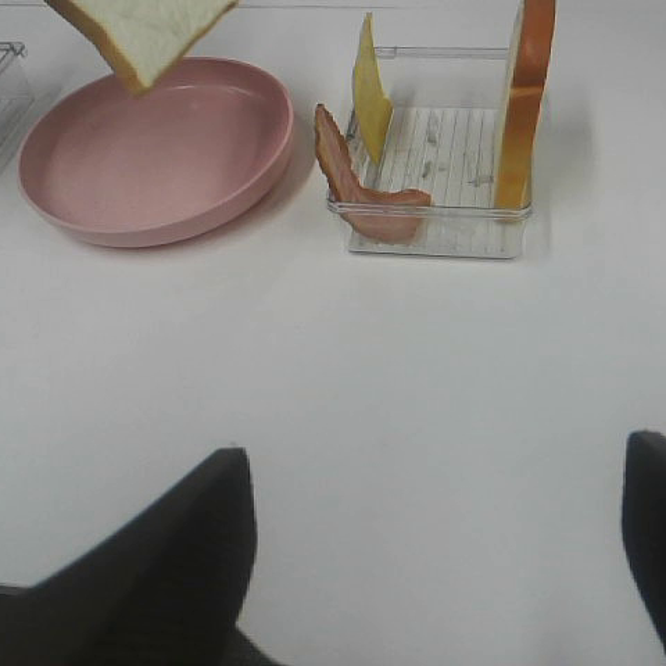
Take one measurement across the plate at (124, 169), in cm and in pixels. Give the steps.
Actual size ≈ 19.6 cm
Edges: (22, 185), (291, 125)
Apparent size = √((291 - 22)² + (185 - 125)²) = 276 px
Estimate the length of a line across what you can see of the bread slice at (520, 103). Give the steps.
Actual size ≈ 2.2 cm
Edges: (503, 101), (540, 106)
Apparent size = √((540 - 503)² + (106 - 101)²) = 37 px
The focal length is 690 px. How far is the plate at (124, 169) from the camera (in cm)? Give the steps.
Distance from the camera = focal length · actual size / apparent size = 690 · 19.6 / 276 = 49.0 cm
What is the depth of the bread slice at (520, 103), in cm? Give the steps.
Distance from the camera = focal length · actual size / apparent size = 690 · 2.2 / 37 = 41.0 cm
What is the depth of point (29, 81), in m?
0.63
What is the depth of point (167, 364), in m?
0.43
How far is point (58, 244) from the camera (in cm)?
49.8
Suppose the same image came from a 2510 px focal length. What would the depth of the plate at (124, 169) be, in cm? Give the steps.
Distance from the camera = focal length · actual size / apparent size = 2510 · 19.6 / 276 = 178.2 cm
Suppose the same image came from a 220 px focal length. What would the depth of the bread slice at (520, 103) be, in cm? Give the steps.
Distance from the camera = focal length · actual size / apparent size = 220 · 2.2 / 37 = 13.1 cm
